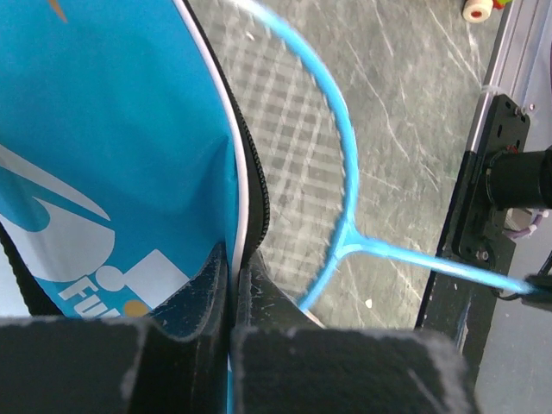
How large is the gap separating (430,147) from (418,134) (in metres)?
0.022

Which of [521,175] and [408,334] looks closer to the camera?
[408,334]

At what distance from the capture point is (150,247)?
181 millimetres

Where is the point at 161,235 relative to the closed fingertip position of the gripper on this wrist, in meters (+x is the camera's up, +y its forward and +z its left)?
(0.005, 0.026, 0.040)

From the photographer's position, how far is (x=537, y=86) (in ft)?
1.642

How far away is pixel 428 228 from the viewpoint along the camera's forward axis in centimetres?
40.6

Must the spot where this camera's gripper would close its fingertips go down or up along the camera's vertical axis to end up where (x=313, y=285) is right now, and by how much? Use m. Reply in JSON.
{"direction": "down", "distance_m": 0.051}

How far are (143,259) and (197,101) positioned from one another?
0.091 metres

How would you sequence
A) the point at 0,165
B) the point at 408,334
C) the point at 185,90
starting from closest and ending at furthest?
the point at 408,334 → the point at 185,90 → the point at 0,165

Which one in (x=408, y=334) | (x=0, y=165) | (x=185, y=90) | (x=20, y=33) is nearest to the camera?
(x=408, y=334)

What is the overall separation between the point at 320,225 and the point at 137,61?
8.91 inches

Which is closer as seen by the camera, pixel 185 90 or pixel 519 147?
pixel 185 90

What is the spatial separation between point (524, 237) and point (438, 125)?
0.211 meters

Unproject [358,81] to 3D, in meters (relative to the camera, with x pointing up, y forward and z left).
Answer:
(0.117, 0.352, -0.076)

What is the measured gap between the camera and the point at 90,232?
0.195 meters

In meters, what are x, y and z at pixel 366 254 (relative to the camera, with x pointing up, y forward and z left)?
(-0.046, 0.362, -0.086)

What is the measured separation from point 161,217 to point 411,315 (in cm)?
31.9

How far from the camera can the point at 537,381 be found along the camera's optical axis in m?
0.523

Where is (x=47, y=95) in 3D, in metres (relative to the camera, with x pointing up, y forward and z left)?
(0.053, 0.171, 0.110)

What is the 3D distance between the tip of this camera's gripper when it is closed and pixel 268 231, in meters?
0.160

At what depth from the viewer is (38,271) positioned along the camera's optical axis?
20.5cm

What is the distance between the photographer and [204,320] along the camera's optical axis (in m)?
0.076

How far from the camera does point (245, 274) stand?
0.353 feet

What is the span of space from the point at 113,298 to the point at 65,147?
0.274 feet

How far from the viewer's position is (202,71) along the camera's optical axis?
13.1cm

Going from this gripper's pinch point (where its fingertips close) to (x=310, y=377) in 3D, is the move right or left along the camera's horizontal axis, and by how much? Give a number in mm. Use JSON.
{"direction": "right", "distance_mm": 17}

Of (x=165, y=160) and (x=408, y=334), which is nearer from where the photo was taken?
(x=408, y=334)
